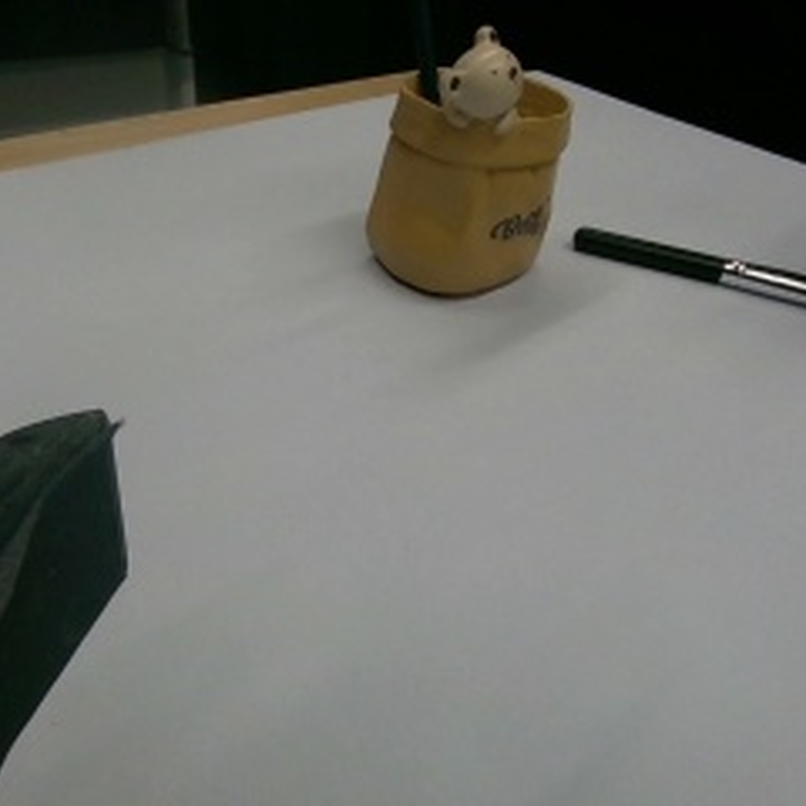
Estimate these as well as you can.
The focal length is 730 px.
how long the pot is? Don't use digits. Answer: Ten centimetres
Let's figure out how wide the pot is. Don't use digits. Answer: Seven centimetres
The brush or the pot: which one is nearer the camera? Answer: The pot
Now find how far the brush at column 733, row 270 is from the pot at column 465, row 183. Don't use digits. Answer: Fifteen centimetres
